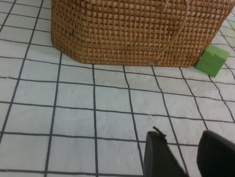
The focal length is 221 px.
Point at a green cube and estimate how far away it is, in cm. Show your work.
Location: (211, 59)
Edges: (202, 54), (222, 66)
Apparent span = sqrt((222 - 202)^2 + (66 - 54)^2) = 23 px
Physical span ≈ 3.6 cm
Depth = focal length * physical span / apparent span = 221 * 3.6 / 23 = 34.6 cm
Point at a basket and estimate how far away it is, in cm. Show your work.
Location: (133, 32)
Edges: (50, 33), (216, 33)
Apparent span = 216 - 50 = 166 px
Physical span ≈ 24.6 cm
Depth = focal length * physical span / apparent span = 221 * 24.6 / 166 = 32.8 cm
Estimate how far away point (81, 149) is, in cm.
22.7
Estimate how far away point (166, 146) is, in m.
0.097
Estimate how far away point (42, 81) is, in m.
0.286
